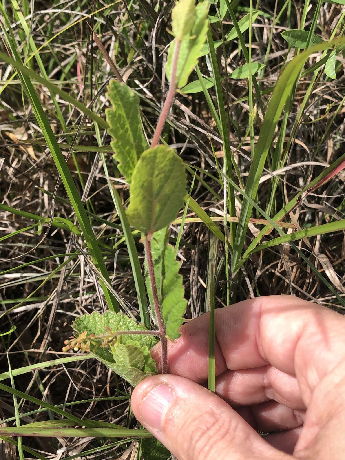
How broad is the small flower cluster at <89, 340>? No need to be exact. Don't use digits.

nine millimetres

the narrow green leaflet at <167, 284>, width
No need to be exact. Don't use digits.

sixteen millimetres

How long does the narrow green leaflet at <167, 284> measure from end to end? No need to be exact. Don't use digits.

forty-eight millimetres

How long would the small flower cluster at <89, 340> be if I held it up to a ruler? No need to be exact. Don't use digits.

twenty-five millimetres

